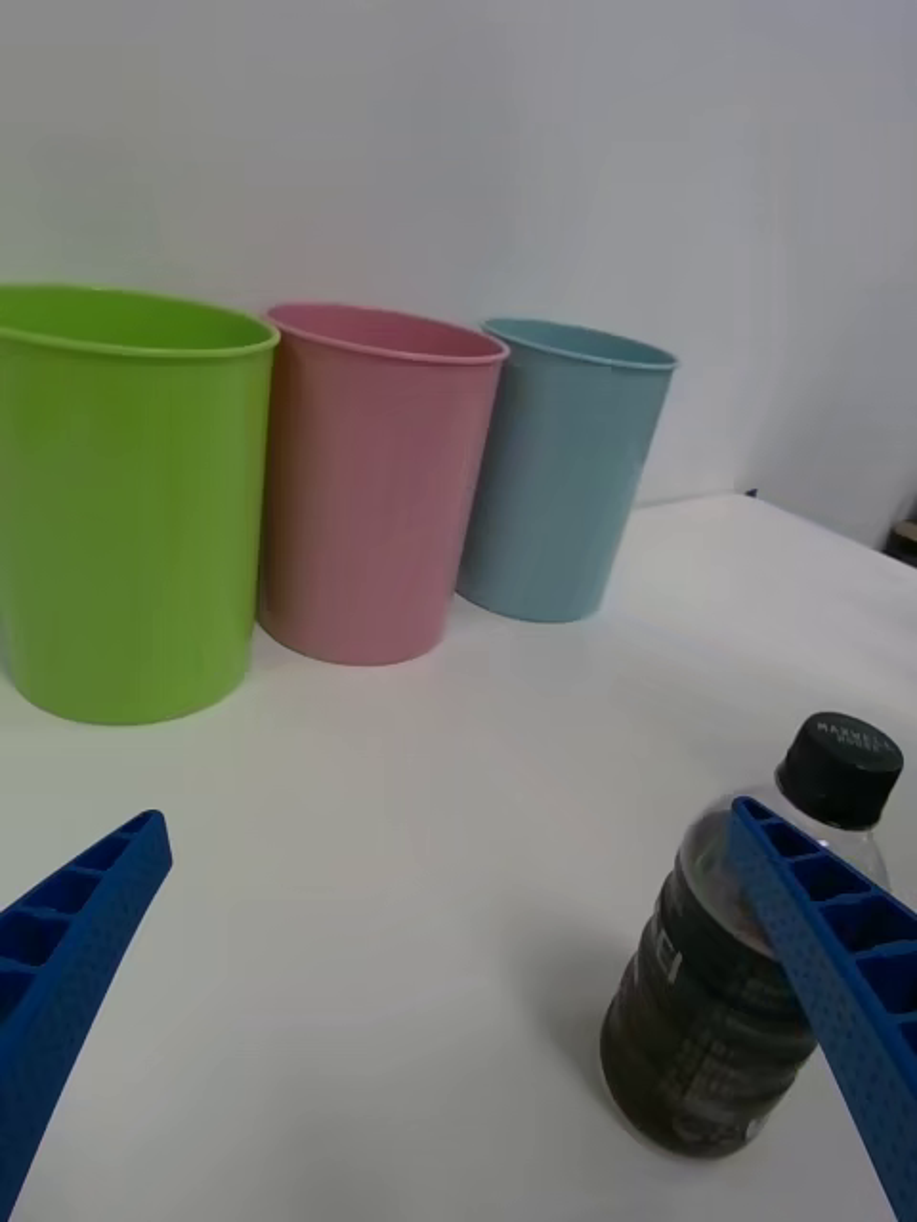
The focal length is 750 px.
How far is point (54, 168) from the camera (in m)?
0.427
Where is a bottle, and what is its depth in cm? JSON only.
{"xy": [705, 1028], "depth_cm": 25.4}
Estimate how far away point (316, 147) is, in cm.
50.5
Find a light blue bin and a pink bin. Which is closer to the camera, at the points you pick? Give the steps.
Light blue bin: at (568, 443), depth ≈ 57.1 cm
Pink bin: at (373, 451), depth ≈ 46.5 cm
Comparison: 46.5 < 57.1
Closer: pink bin
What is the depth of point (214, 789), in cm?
42.0
